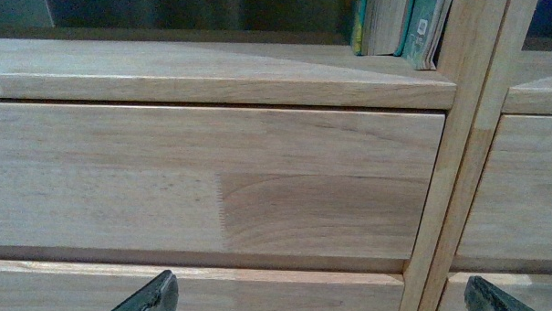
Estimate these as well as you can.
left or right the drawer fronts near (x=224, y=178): left
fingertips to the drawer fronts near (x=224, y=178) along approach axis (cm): 19.4
